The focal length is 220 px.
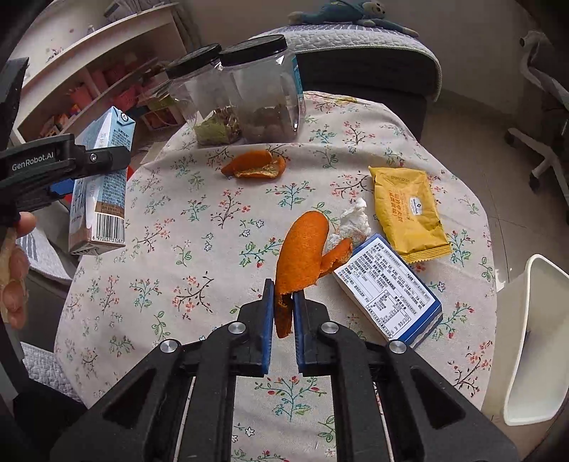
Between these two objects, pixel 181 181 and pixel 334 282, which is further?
pixel 181 181

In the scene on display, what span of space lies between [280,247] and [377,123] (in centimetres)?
25.4

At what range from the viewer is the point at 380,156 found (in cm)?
24.6

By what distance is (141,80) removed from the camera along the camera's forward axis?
75.6cm

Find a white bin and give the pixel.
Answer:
(533, 341)

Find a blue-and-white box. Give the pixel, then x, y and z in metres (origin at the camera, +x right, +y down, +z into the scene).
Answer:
[388,288], at (0.083, 0.045, 0.159)

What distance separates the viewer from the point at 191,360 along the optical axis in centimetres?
6.3

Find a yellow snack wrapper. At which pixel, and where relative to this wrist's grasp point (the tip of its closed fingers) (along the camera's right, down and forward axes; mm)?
[409,213], offset (126, -56, 69)

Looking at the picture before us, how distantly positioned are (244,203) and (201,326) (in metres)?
0.146

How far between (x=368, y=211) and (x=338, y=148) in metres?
0.097

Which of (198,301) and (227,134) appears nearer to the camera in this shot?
(198,301)

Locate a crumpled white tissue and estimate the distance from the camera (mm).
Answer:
(352, 222), 184 mm

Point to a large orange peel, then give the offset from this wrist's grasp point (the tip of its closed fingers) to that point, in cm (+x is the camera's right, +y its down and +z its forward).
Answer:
[302,249], offset (0.8, -2.8, -2.1)

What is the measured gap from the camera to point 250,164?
0.282m

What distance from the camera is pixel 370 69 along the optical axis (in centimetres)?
37.6

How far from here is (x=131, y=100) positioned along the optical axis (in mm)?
827

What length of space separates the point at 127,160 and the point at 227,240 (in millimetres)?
137

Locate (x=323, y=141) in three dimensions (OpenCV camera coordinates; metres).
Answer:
(0.055, -0.130, 0.292)

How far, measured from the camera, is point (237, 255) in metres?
0.221

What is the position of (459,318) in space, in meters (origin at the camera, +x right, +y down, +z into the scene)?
(0.160, 0.079, 0.142)

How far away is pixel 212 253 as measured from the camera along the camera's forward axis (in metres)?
0.228

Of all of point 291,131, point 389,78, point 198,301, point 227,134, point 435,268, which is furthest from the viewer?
point 389,78
